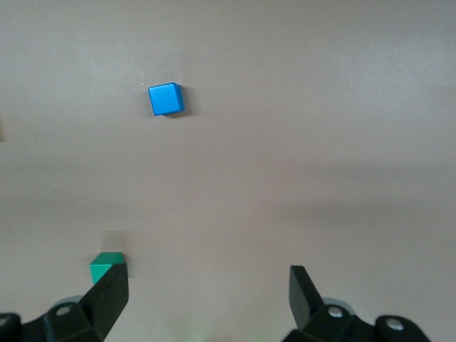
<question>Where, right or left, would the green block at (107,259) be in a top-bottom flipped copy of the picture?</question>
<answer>left</answer>
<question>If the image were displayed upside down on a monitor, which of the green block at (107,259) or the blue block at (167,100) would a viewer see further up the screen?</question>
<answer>the green block</answer>
